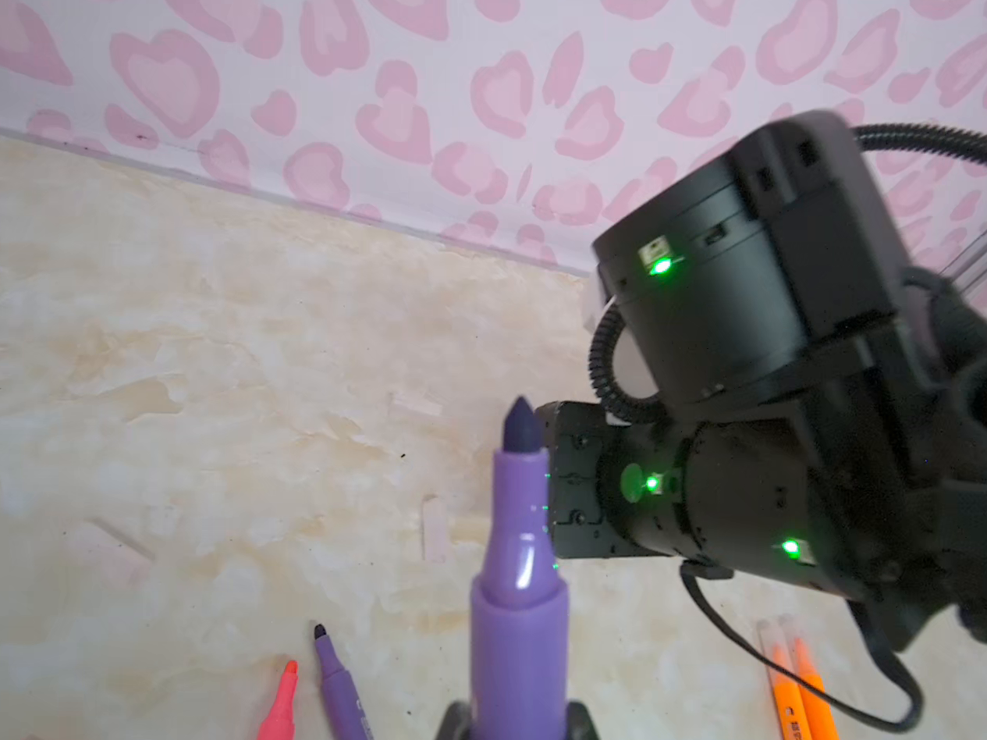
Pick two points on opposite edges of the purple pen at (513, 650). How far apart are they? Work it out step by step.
Real size ≈ 1.4 cm
Endpoints: (470, 650), (568, 650)
Size in pixels = 568 − 470 = 98 px
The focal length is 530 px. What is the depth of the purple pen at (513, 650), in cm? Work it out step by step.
Depth = focal length × real size / size in pixels = 530 × 1.4 / 98 = 7.6 cm
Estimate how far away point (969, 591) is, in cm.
11.4
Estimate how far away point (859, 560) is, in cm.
13.8
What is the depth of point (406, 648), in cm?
28.5
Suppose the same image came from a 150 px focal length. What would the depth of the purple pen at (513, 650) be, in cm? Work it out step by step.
Depth = focal length × real size / size in pixels = 150 × 1.4 / 98 = 2.1 cm
